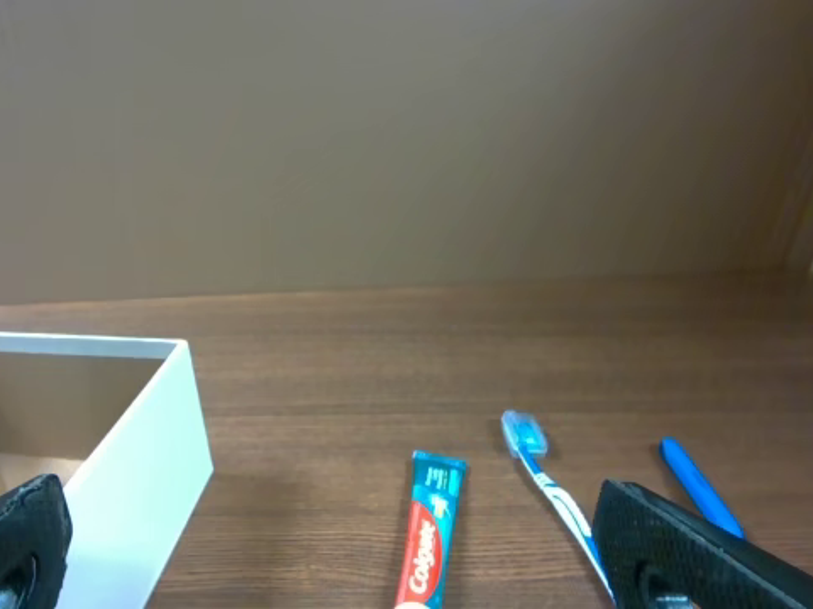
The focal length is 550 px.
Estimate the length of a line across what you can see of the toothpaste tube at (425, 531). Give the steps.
Real size ≈ 2.4 cm
Edge pixels: (408, 530), (452, 535)
Apparent size = √((452 - 408)² + (535 - 530)²) = 44 px
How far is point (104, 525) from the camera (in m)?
0.241
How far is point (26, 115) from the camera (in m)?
0.538
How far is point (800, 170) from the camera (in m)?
0.583
